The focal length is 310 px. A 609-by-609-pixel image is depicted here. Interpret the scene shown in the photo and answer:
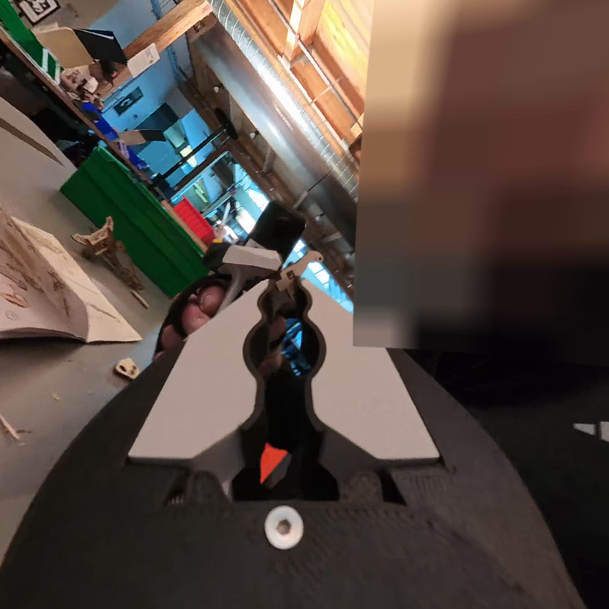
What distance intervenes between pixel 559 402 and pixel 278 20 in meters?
5.298

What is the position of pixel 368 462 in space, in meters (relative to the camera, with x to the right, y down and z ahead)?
(0.013, 0.032, 0.063)

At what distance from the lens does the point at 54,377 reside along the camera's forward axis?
0.188 meters

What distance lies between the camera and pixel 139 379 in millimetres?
78

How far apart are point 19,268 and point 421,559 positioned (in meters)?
0.298

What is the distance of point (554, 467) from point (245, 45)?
15.609 ft

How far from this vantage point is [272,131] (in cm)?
440.6

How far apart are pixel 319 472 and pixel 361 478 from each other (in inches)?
8.93

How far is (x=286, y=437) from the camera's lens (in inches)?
14.89

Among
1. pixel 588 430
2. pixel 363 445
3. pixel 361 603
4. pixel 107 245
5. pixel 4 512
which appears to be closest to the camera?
pixel 361 603

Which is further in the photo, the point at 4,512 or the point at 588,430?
the point at 588,430

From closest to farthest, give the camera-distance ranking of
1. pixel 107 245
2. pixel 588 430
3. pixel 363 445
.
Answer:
1. pixel 363 445
2. pixel 588 430
3. pixel 107 245

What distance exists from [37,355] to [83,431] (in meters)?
0.177

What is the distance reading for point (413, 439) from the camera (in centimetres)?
6.8

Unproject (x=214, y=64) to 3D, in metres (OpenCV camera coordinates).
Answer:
(-1.260, -3.269, 4.221)

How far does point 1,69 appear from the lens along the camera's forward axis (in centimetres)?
217.8

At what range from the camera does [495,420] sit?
0.216m

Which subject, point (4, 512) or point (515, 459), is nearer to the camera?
point (4, 512)

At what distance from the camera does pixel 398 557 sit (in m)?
0.046

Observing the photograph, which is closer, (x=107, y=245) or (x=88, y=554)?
(x=88, y=554)

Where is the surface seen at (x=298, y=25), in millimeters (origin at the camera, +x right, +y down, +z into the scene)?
(-93, -3014, 3426)

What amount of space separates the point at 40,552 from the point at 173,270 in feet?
1.891

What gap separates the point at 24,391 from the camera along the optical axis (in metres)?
0.161
